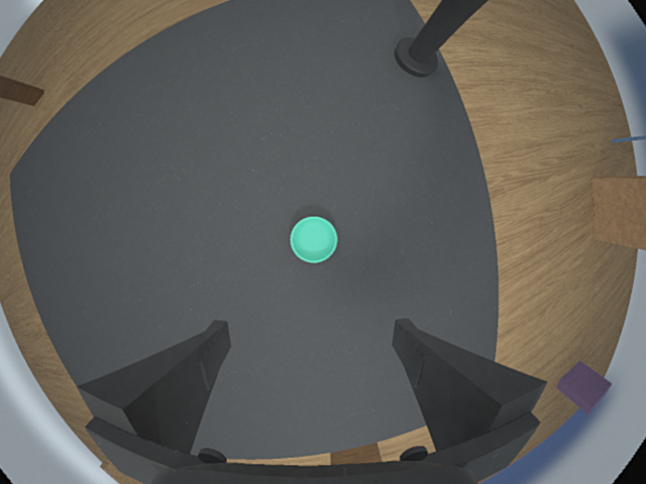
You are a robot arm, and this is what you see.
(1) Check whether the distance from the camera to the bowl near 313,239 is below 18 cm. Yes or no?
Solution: No
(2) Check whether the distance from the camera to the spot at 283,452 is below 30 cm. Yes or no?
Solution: No
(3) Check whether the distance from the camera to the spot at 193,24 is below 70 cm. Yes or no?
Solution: Yes
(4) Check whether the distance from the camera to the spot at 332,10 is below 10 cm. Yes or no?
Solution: No
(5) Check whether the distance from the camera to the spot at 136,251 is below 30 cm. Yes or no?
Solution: No
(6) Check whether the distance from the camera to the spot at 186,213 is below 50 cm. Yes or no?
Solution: Yes
